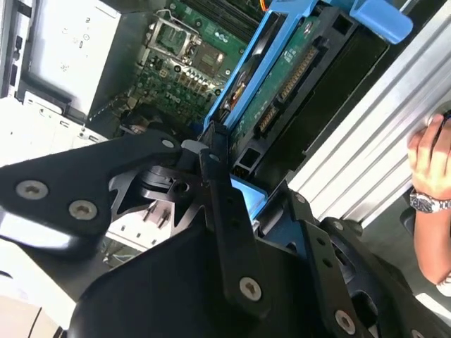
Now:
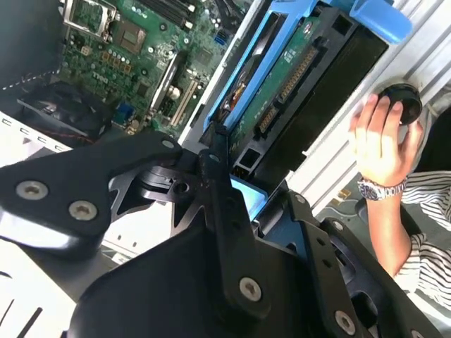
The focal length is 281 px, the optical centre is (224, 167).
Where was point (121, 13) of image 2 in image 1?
[202, 38]
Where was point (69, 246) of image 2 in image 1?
on the gripper
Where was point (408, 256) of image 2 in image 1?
out of view
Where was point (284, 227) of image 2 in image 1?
on the gripper
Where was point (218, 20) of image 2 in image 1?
hidden
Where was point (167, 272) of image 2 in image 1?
on the gripper
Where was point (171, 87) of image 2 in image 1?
hidden
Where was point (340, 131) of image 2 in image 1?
[398, 147]
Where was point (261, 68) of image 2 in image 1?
moved
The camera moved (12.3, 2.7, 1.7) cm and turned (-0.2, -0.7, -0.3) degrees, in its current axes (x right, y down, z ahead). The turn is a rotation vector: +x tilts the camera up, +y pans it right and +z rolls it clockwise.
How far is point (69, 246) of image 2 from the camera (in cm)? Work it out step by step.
Same point in image 1: it moves with the camera, so can't triangulate
Depth by eye ≈ 6.2 cm
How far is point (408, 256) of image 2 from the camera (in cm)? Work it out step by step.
Same point in image 1: out of view, so can't triangulate
Depth by eye ≈ 58.4 cm
